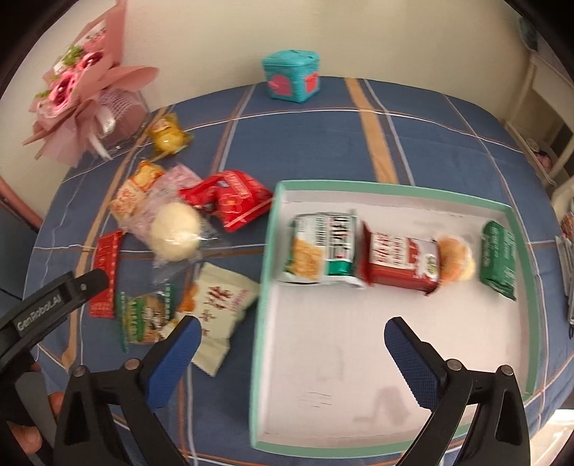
Tell me the distance between the camera and pixel (385, 287). Round it.
7 inches
Could you work out the distance between pixel (436, 233) and pixel (194, 186)? Round it.
10 inches
Pixel (194, 186) is how far from the camera? Round it.
8 inches
How far into the scene is pixel (405, 122), counting from the camera? Round it.
11 inches
Tell me whether pixel (235, 383) is closer to the camera than pixel (239, 141).
yes
How far apart, point to point, are pixel (385, 287) and pixel (239, 141)? Round it.
10 inches
Quick one: depth of pixel (262, 70)? Round it.
14 inches
